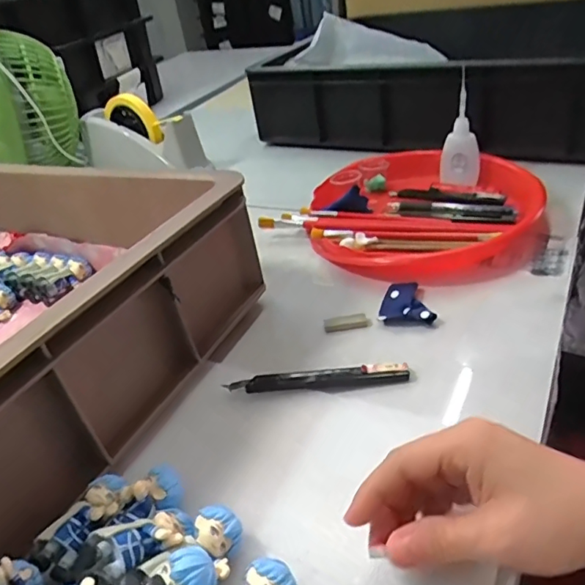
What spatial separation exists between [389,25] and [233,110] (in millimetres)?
400

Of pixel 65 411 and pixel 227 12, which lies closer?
pixel 65 411

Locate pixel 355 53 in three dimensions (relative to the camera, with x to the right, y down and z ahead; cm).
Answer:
(11.7, -44.3, 98.1)

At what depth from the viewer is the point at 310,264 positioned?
22.54 inches

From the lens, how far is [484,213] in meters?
0.55

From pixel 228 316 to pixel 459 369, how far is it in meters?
0.20

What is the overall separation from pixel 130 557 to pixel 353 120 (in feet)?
2.12

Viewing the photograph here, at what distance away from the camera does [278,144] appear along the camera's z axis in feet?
2.83

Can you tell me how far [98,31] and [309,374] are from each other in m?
0.94

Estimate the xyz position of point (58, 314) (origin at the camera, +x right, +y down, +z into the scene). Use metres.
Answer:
(-0.137, 0.013, 0.309)

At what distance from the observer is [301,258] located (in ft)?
1.91

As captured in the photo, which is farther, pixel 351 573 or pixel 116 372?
pixel 116 372

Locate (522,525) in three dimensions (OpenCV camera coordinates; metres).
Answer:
(0.100, 0.101, 0.230)

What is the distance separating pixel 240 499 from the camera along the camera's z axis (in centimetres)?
32.7

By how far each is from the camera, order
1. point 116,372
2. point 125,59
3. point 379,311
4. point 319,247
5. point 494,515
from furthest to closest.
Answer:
point 125,59 → point 319,247 → point 379,311 → point 116,372 → point 494,515

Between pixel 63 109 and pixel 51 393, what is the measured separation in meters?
0.60

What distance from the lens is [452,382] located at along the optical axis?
388 mm

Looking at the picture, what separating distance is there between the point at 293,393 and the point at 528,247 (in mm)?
277

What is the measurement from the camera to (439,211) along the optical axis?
1.870ft

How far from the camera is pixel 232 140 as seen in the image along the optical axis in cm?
90.5

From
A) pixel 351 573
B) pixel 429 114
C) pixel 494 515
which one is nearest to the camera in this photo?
pixel 494 515

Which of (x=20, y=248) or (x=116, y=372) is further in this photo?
(x=20, y=248)

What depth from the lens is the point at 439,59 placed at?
3.149 feet
